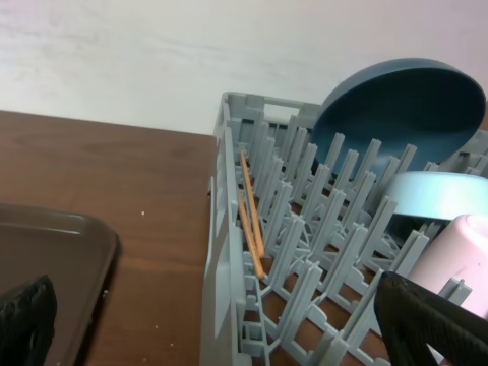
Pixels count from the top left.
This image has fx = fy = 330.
Question: Does the thin wooden chopstick located at [245, 169] lie left or right of the jaws?
Answer: right

Question: how far is the small bowl located at [435, 194] in front of gripper along the direction its pointing
Answer: 21.9 cm

Question: How far do I shift left or right to line up with the small bowl located at [435, 194]?
Answer: right by 22.4 cm

Question: For this image, determine the depth of the thin wooden chopstick located at [245, 169].
Answer: 49.0 cm

